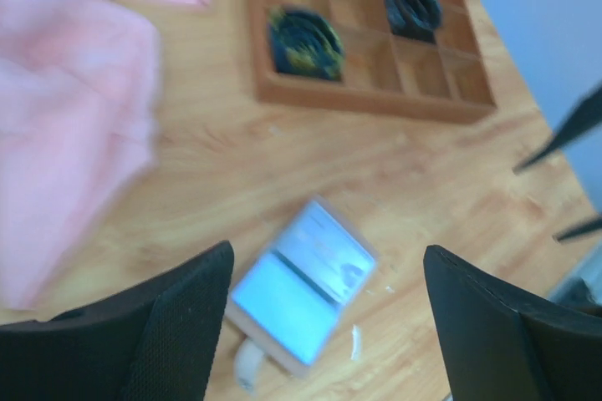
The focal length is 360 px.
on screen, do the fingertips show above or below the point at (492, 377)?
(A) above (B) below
(A)
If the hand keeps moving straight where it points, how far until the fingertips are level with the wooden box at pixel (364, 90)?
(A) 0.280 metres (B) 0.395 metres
(A)
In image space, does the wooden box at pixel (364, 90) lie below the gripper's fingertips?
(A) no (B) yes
(A)
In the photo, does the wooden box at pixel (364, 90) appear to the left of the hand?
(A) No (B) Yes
(A)
